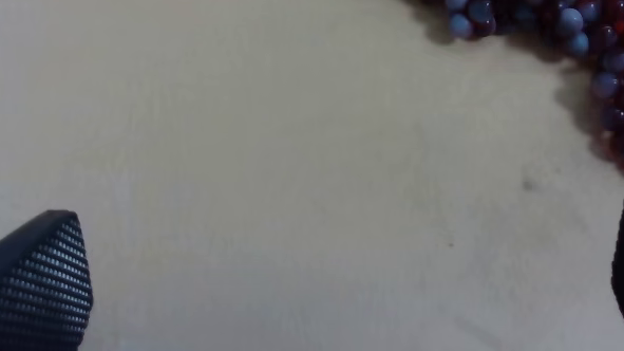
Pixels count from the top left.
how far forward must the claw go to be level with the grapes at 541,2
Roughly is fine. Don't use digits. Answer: Three hundred seventeen millimetres
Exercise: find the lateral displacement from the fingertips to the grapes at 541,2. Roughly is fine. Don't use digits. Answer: Right: one hundred thirty-eight millimetres
